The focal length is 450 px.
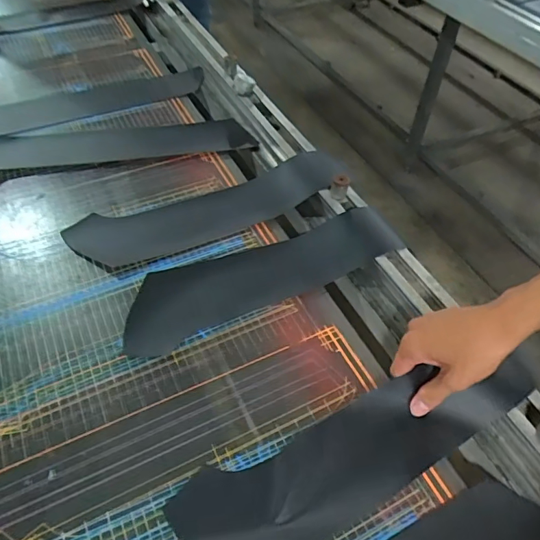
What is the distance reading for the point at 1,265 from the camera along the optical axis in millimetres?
598

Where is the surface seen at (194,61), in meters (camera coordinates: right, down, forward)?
(-0.153, -0.425, 0.922)

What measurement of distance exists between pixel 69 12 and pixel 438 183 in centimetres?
155.6

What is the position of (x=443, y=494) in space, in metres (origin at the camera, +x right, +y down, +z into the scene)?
(0.167, 0.217, 0.437)

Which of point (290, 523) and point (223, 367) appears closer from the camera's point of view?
point (290, 523)

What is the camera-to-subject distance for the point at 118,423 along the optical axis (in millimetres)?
473

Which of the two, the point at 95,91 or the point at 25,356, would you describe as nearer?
the point at 25,356

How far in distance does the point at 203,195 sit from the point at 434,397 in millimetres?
434

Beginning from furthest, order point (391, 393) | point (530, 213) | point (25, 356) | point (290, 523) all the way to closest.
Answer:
1. point (530, 213)
2. point (25, 356)
3. point (391, 393)
4. point (290, 523)

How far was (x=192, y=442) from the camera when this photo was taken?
1.519ft

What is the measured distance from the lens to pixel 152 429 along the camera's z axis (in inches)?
18.52

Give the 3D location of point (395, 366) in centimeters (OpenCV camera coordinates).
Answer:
(13.1, 10.1, 47.0)

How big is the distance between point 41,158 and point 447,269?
4.574 feet

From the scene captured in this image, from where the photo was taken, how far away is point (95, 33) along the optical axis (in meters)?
1.032

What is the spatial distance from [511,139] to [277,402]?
2125 millimetres

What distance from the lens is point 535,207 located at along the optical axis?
197.5 centimetres

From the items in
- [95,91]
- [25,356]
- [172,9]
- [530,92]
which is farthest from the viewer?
[530,92]

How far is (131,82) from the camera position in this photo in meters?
0.903

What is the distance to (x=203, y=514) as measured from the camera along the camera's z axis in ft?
1.367

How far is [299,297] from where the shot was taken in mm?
570

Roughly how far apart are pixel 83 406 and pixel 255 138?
0.505 m

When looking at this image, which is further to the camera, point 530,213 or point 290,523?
point 530,213

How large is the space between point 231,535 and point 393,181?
182.1cm
